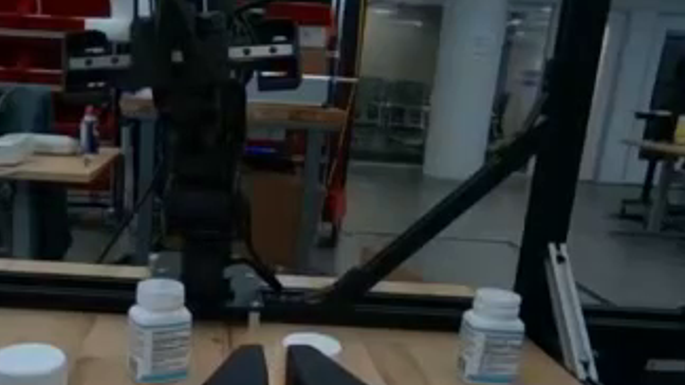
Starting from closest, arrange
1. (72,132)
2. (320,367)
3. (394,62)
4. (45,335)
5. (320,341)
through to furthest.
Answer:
(320,367) → (320,341) → (45,335) → (72,132) → (394,62)

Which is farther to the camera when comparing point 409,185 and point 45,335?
point 409,185

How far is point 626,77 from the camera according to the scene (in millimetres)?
5463

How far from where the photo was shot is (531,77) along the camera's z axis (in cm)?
532.5

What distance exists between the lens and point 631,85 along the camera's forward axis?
5.473 meters

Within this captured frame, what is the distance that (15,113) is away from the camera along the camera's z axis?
2.570 metres

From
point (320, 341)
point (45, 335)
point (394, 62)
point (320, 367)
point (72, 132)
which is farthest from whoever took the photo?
point (394, 62)

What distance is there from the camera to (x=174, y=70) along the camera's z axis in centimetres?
51.0

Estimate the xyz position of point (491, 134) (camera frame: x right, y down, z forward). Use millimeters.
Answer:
(1045, -405, 5282)

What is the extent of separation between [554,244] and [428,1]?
461.4 centimetres

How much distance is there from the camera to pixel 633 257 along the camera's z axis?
4.872 meters

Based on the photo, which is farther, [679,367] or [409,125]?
[409,125]

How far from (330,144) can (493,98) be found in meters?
2.774

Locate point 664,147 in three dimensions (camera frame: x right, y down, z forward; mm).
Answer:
(2291, -306, 5465)

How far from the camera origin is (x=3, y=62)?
4.207 meters

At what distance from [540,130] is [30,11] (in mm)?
4333

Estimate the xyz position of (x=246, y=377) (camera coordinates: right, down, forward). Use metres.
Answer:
(-0.013, 0.024, 0.088)

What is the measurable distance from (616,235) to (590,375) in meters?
5.055

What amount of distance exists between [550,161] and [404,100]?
14.647 feet

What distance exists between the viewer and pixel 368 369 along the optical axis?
64.9 centimetres

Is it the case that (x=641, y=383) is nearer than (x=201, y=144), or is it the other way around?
(x=201, y=144)

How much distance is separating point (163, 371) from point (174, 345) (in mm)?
24

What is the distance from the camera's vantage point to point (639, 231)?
18.226 feet
